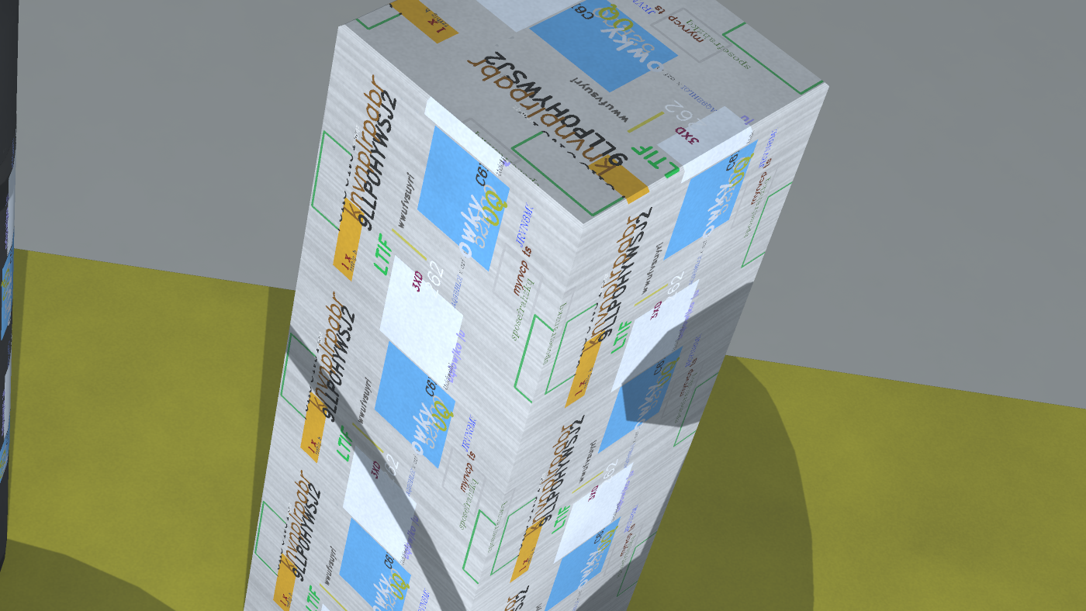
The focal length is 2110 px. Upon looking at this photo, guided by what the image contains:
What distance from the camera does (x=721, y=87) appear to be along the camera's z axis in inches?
16.45

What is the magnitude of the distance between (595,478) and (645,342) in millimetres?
45

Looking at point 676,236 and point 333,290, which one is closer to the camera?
point 676,236

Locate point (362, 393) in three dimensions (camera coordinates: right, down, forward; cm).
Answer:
(-3.9, 1.9, 46.1)

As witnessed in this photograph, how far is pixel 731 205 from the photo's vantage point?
428 mm

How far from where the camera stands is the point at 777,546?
1.980 ft

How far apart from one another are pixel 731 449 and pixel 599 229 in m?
0.249

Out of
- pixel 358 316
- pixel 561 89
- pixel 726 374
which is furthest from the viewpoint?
pixel 726 374

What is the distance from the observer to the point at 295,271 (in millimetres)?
1588

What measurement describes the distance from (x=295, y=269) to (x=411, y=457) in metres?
1.144

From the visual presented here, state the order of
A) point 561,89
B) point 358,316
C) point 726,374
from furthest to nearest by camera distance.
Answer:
point 726,374
point 358,316
point 561,89

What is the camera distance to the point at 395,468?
0.465 m

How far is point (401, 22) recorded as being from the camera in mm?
412

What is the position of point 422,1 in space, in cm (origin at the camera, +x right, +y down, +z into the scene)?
(-2.4, -6.0, 41.8)

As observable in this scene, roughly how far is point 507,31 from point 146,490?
21.4 centimetres

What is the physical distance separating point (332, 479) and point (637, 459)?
7.1 centimetres

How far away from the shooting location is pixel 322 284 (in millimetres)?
453

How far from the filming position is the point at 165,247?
5.178ft

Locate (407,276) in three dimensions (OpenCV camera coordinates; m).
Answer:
(-0.028, -0.006, 0.429)

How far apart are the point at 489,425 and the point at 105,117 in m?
1.286

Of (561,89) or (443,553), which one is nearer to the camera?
(561,89)

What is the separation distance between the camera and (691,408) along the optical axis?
491 millimetres

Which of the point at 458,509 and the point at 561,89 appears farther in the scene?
the point at 458,509
